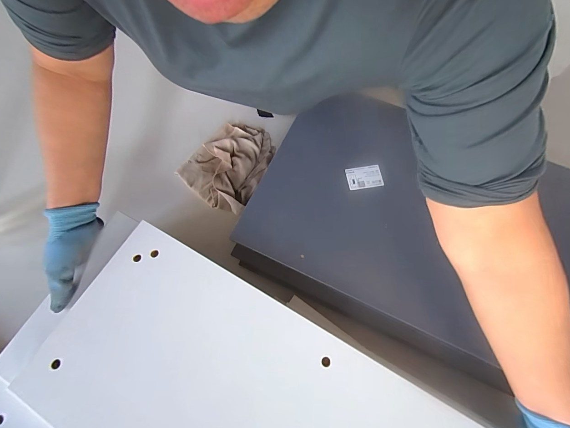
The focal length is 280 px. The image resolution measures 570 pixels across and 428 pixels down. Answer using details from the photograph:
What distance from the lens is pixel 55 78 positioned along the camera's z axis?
0.360m

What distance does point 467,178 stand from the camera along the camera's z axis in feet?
0.702

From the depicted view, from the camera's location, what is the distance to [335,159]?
46.9 centimetres

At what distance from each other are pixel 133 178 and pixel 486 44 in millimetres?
600

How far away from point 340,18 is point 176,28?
0.154 meters

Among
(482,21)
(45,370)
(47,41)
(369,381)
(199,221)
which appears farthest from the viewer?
(199,221)

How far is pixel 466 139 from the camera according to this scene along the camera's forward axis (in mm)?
205

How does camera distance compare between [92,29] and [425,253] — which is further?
[425,253]

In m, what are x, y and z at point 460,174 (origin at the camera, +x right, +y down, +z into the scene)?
(0.139, -0.032, 0.216)

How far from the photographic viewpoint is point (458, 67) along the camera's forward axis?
168 mm

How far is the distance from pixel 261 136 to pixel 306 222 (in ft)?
0.773

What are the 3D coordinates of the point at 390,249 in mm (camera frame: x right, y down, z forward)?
(165, 55, 431)

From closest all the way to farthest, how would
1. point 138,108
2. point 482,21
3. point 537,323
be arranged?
point 482,21 → point 537,323 → point 138,108

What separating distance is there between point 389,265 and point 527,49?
1.046 feet

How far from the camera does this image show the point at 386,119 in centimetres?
45.5

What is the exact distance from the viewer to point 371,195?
1.521ft

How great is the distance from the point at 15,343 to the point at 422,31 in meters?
0.581

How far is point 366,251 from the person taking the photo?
1.434 feet

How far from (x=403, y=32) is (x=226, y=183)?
415mm

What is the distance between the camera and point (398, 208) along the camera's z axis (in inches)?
17.61

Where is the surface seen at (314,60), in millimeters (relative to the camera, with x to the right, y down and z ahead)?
(26, -134, 239)

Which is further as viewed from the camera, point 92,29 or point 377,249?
point 377,249

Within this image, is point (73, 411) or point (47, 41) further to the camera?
point (73, 411)
